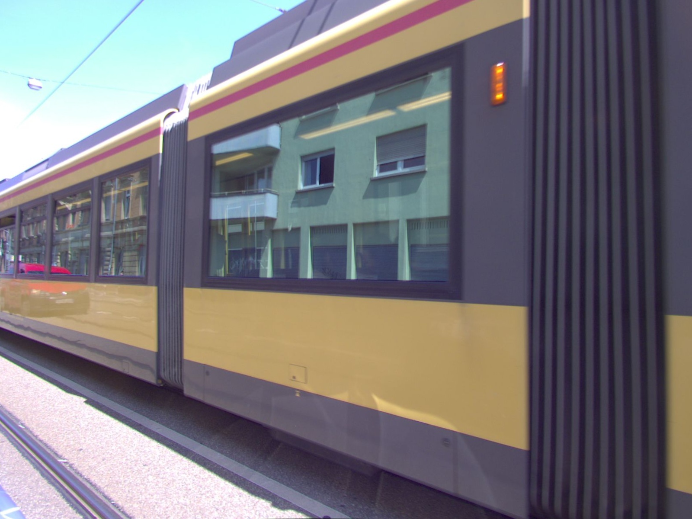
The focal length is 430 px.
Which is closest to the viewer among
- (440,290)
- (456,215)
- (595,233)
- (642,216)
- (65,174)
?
(642,216)

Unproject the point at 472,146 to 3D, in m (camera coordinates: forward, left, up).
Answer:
(4.46, -1.27, 1.11)

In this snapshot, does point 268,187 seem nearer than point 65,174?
Yes

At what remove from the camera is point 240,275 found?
3275mm

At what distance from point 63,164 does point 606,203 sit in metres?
6.59

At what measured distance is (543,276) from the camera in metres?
1.94

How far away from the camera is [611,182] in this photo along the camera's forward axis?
1.83 metres

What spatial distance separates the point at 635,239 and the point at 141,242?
860 cm

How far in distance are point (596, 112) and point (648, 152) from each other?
0.25m

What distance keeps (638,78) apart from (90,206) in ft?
18.6

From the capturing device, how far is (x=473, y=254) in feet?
7.24

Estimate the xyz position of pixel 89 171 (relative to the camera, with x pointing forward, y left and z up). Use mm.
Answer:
(5299, 3281, 1100)

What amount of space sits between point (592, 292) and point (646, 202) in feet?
1.28

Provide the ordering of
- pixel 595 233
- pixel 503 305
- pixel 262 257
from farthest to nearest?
1. pixel 503 305
2. pixel 262 257
3. pixel 595 233

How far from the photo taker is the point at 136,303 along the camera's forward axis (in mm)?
4329

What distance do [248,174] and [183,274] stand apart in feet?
3.60

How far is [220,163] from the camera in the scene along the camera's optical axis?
11.8 feet

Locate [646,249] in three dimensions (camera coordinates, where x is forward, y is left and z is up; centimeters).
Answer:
(175, -115, 4)

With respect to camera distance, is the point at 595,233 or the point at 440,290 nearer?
the point at 595,233

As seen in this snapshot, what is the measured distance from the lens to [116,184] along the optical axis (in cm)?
459

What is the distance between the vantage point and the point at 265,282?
3.11 m

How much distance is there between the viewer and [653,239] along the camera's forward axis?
5.68 feet

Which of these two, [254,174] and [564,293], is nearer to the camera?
[564,293]
